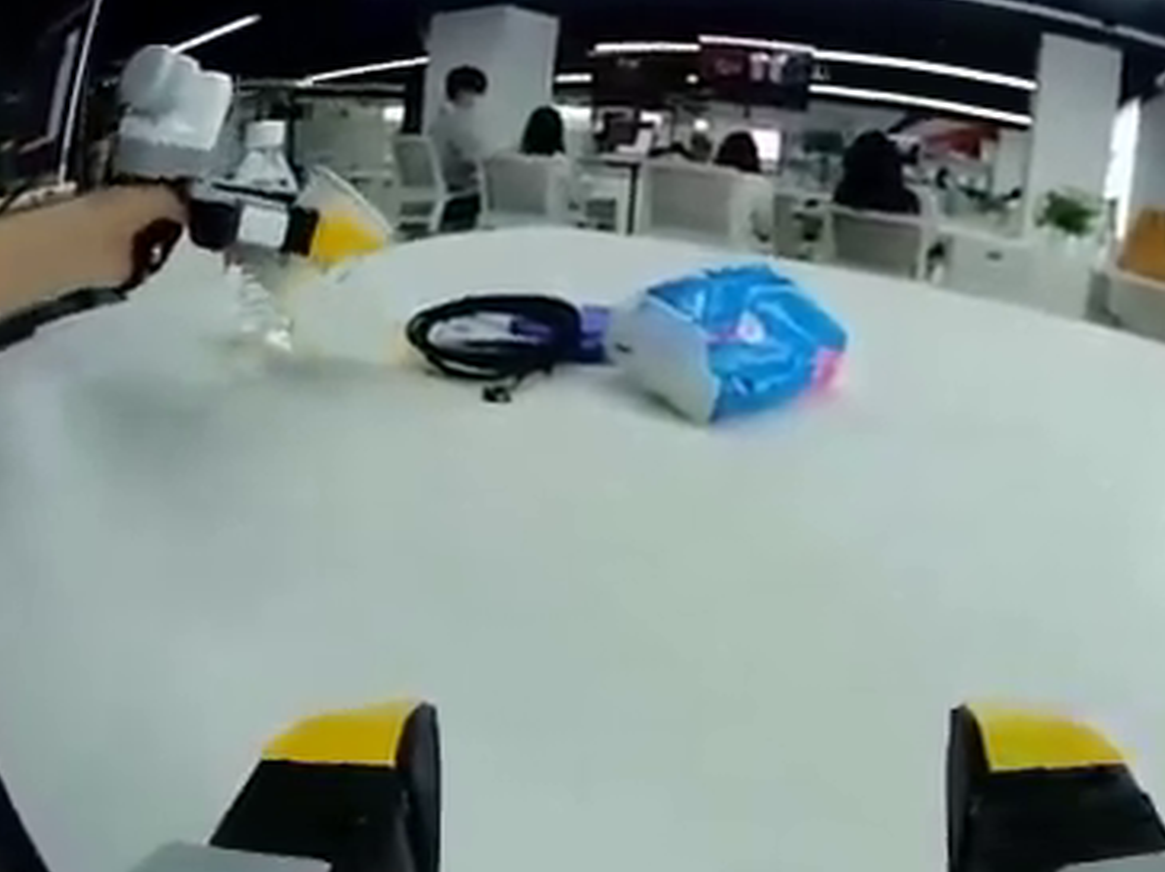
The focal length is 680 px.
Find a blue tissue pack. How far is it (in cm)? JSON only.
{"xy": [735, 340], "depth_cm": 42.2}
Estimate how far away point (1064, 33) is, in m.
4.173
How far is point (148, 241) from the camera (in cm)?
30.0
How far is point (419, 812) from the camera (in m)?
0.080
